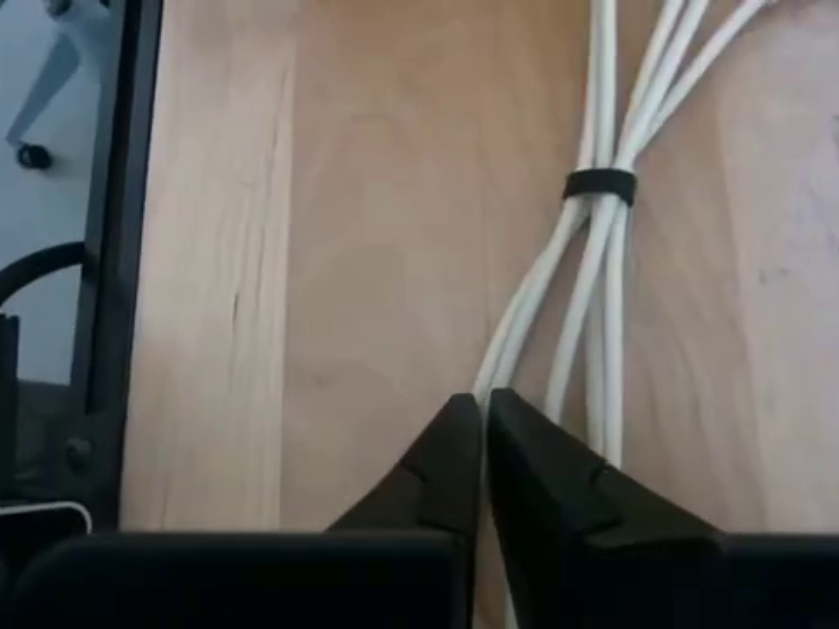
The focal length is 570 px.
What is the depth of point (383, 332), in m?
0.123
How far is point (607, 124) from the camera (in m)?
0.121
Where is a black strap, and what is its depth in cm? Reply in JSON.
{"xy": [602, 186], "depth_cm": 11.5}
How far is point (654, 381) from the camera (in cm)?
11.1
